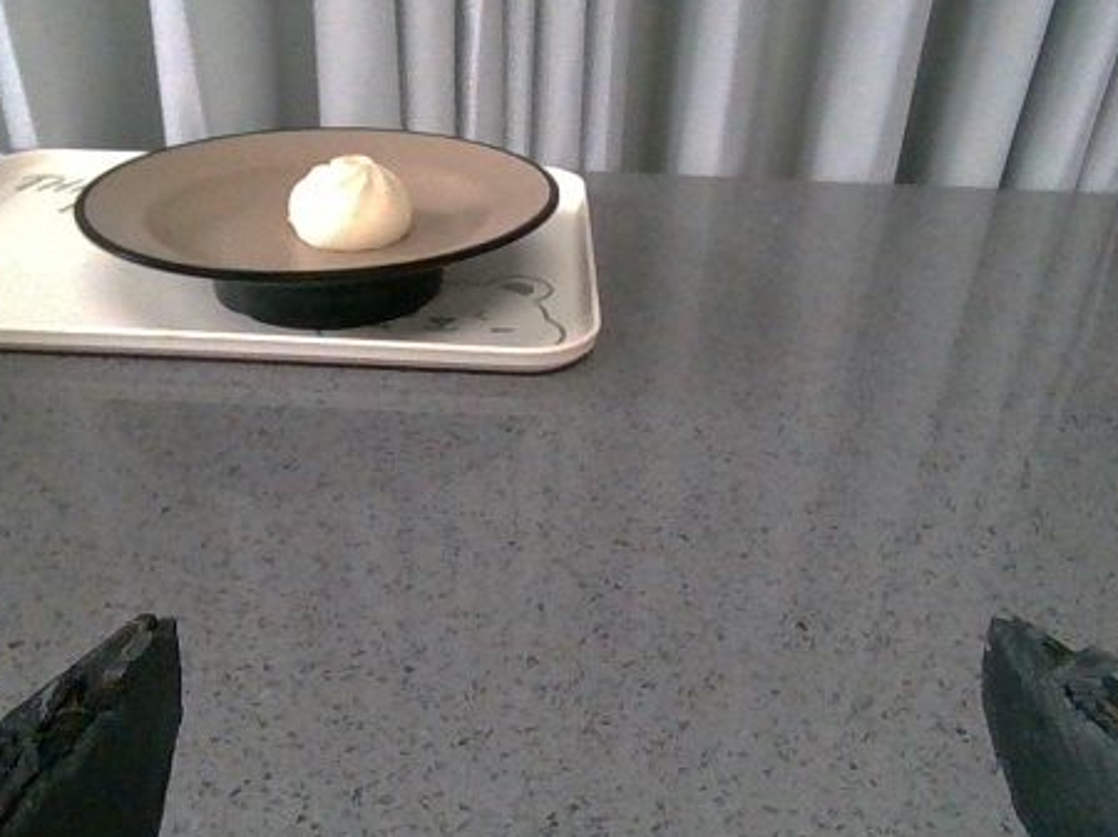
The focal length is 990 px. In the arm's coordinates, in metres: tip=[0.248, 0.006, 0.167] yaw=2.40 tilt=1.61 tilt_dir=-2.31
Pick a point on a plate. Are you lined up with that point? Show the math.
Plate: pixel (182, 207)
Spot straight below the gripper: below the picture
Error right in the picture ≈ -0.160 m
Error up in the picture ≈ 0.405 m
Picture right, in the arm's axes = (cos(yaw), sin(yaw)) = (cos(2.40), sin(2.40)) = (-0.737, 0.675)
Picture up, in the arm's axes = (-sin(yaw), cos(yaw)) = (-0.675, -0.737)
Move = error right × picture right + error up × picture up = -0.160 × (-0.737, 0.675) + 0.405 × (-0.675, -0.737) = (-0.155, -0.406) m
Target = tip + move = (0.248, 0.006) + (-0.155, -0.406) = (0.093, -0.400) m
Length of the move = √((-0.155)² + (-0.406)²) = 0.435 m
Lined up (within 0.02 m)? 0.435 ≥ 0.02, so no
